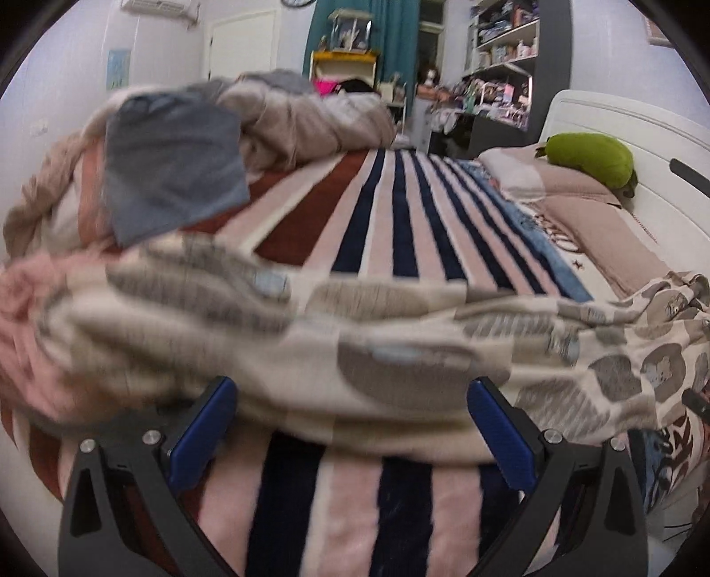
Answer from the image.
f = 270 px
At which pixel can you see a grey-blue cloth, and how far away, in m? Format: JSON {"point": [173, 173], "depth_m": 0.341}
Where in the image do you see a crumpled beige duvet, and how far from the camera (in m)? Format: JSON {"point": [302, 120], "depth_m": 0.626}
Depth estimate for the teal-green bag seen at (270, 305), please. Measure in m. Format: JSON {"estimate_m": null}
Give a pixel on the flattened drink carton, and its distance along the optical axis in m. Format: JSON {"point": null, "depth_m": null}
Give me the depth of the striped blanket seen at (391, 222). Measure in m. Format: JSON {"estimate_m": 0.450}
